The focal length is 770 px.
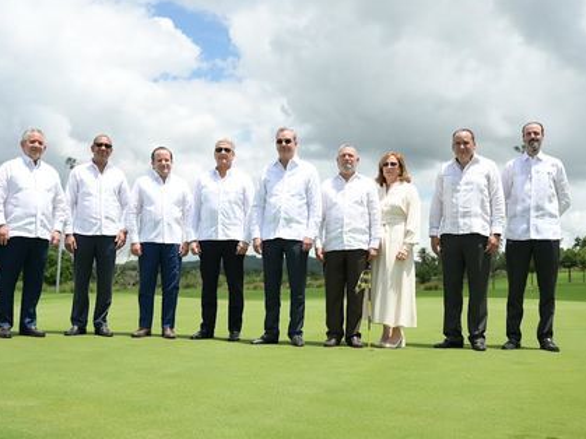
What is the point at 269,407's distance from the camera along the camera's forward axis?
13.9 feet

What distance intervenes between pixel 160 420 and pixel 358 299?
441 cm

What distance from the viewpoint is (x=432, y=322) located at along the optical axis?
39.1ft

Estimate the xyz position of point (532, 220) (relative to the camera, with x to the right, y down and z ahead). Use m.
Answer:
(2.47, 0.01, 8.07)

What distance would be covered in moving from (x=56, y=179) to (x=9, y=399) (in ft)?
14.3

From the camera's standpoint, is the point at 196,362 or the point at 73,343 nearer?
the point at 196,362

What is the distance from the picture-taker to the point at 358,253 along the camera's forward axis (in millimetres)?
8083

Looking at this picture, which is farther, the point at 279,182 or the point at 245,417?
the point at 279,182

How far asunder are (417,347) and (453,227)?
1.31m

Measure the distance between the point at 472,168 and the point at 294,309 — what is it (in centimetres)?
236

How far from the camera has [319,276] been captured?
54.5m

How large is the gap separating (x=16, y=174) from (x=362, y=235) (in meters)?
3.69

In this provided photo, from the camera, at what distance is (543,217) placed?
26.5 feet

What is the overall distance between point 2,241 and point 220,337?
257cm

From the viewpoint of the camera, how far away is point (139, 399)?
4472 millimetres

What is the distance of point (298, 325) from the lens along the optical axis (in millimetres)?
8024

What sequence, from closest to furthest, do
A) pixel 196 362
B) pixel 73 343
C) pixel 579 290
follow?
pixel 196 362, pixel 73 343, pixel 579 290

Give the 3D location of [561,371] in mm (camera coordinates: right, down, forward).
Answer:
(2066, 1169, 5987)

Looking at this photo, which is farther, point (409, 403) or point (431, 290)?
point (431, 290)

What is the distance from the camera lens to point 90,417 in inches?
156

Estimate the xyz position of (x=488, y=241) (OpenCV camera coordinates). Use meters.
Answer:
(2.03, 0.23, 8.09)

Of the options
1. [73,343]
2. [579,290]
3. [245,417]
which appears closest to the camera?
[245,417]

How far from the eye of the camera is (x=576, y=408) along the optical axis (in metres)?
4.44
